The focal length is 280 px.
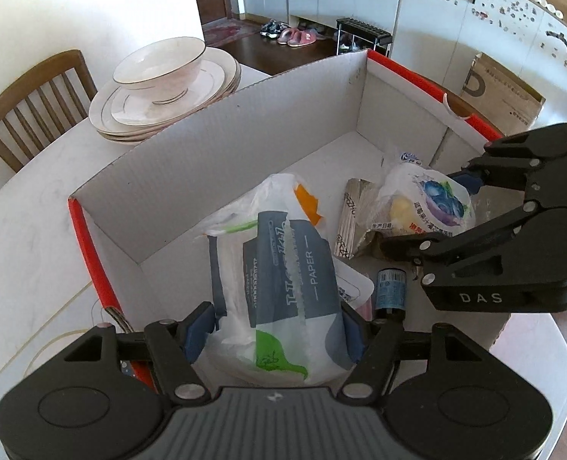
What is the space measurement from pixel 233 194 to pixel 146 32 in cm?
100.6

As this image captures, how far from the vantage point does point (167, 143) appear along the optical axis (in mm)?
165

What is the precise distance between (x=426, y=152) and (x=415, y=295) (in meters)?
0.128

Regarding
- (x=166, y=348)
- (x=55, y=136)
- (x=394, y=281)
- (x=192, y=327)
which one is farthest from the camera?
(x=55, y=136)

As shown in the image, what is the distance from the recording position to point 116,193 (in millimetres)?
160

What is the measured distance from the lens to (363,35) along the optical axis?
147.4 cm

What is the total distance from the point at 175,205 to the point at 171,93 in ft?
0.507

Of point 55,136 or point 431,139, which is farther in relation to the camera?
point 55,136

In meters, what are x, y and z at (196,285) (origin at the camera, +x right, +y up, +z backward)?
(-0.065, -0.042, -0.200)

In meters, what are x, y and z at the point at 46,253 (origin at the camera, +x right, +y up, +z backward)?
(-0.266, -0.025, -0.229)

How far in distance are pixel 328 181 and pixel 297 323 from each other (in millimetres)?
161

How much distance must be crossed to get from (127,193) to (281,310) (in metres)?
0.130

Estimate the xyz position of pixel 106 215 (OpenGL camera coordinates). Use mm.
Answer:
(-120, 10, -163)

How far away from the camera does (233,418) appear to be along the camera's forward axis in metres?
0.048

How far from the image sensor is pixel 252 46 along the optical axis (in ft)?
6.207

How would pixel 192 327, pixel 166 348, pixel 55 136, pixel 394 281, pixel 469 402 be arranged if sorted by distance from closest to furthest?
pixel 469 402 < pixel 166 348 < pixel 192 327 < pixel 394 281 < pixel 55 136

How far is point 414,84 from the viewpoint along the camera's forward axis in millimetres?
193

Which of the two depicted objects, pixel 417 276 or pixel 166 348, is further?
pixel 417 276

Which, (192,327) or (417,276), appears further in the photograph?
(417,276)

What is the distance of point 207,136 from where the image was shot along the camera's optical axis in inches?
7.19

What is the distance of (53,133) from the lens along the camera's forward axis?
28.08 inches

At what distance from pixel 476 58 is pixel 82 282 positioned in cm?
172.4

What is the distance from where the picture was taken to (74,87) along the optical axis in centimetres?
64.7
